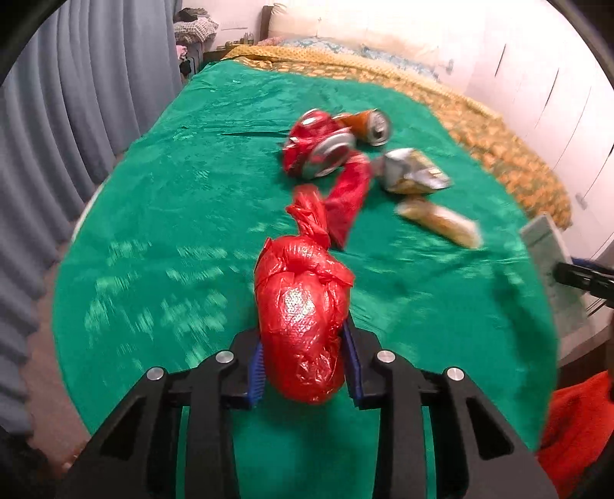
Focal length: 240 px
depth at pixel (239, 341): 3in
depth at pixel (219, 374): 3in
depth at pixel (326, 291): 4in
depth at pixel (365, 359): 3in
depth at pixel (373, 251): 8in
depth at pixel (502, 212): 11in
